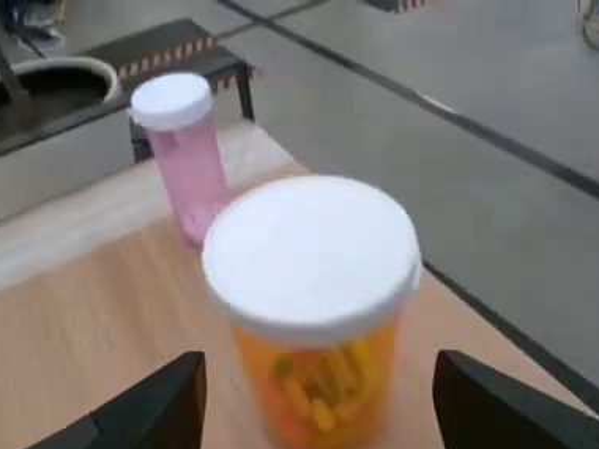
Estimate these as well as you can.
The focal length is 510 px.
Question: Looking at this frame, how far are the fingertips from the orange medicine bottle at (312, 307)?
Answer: From the fingertips, the distance to the orange medicine bottle at (312, 307) comes to 2.5 centimeters.

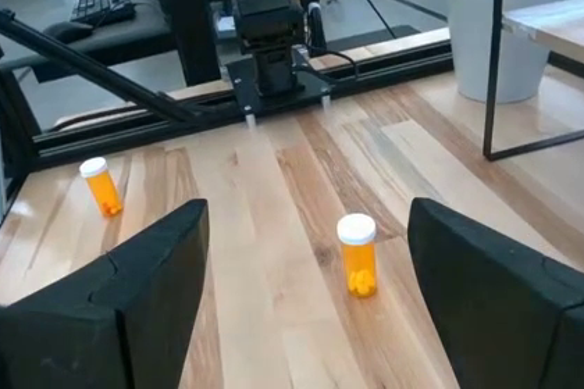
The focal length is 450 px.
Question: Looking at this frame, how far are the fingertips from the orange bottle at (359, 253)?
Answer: From the fingertips, the distance to the orange bottle at (359, 253) comes to 21.9 centimeters.

